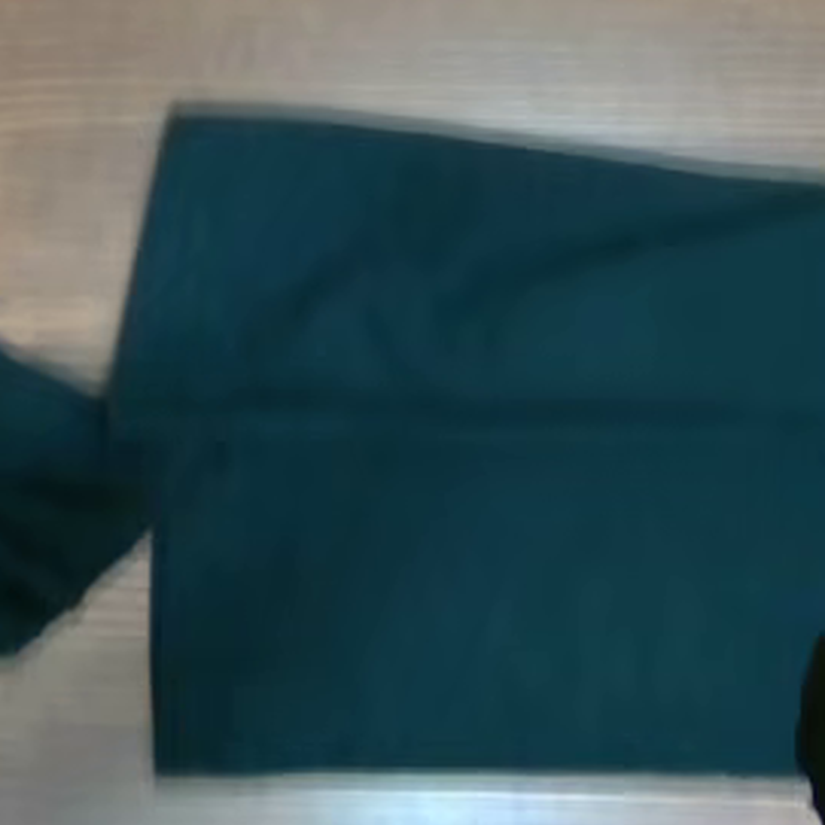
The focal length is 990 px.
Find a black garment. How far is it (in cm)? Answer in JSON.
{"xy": [598, 424], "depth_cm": 46.0}
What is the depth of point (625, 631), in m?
0.451
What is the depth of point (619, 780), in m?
0.445
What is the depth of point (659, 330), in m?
0.456
